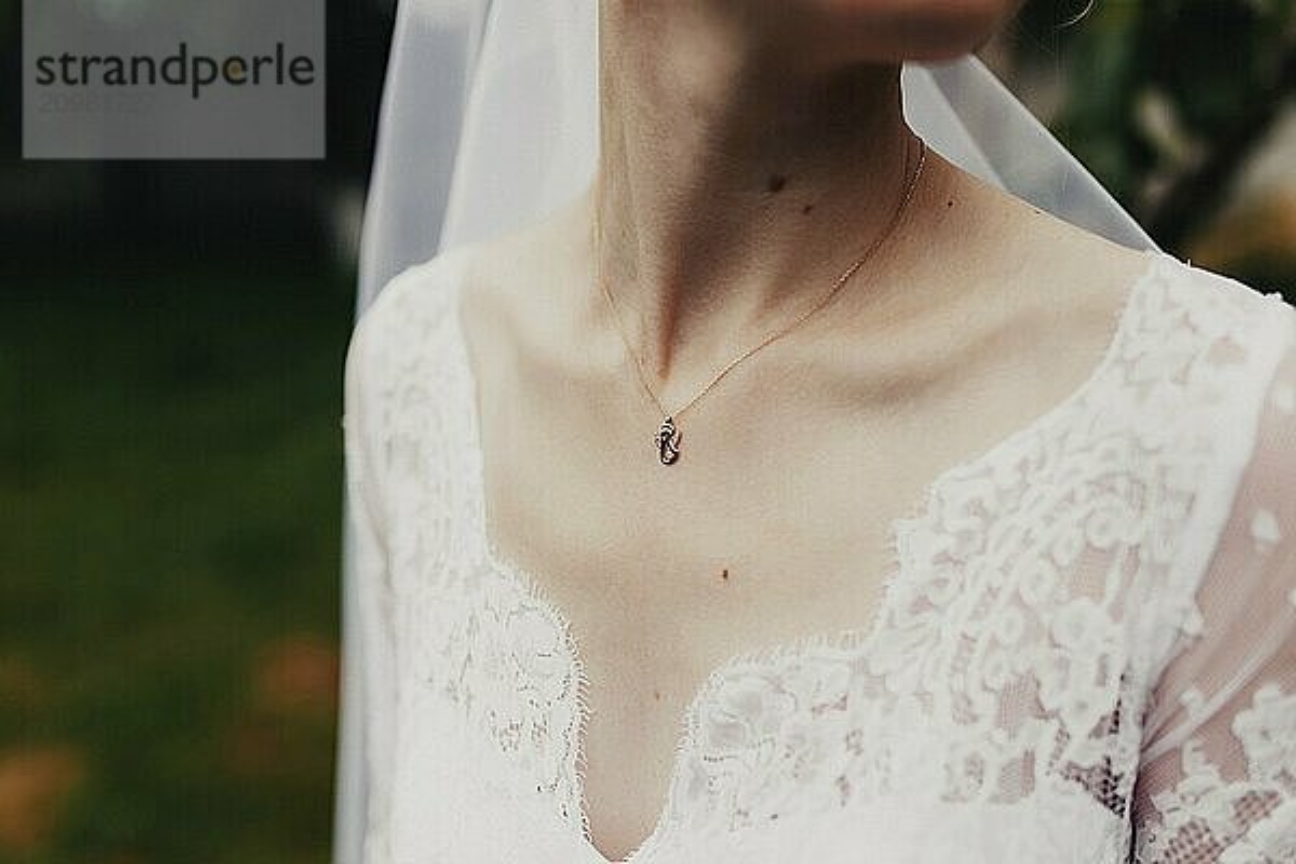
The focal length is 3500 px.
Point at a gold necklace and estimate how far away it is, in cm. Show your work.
Pixel: (668, 420)
Edges: (655, 402), (923, 165)
Size in pixels = sqrt((923 - 655)**2 + (402 - 165)**2) = 358 px
Real size ~ 12.5 cm
Depth = focal length * real size / size in pixels = 3500 * 12.5 / 358 = 122.2 cm
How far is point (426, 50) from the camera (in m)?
1.456
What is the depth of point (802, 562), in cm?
118.6
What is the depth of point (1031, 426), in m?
1.160
